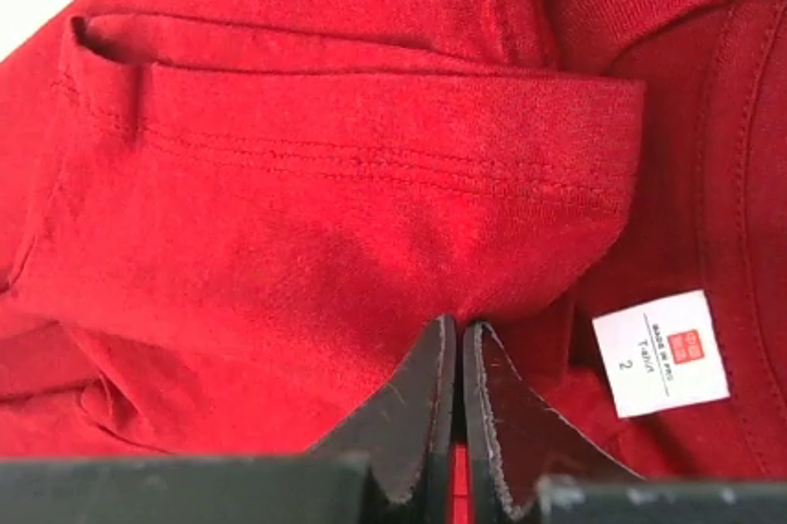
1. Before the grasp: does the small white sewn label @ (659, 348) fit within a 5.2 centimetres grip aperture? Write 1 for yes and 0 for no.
1
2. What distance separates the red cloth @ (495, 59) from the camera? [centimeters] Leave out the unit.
15
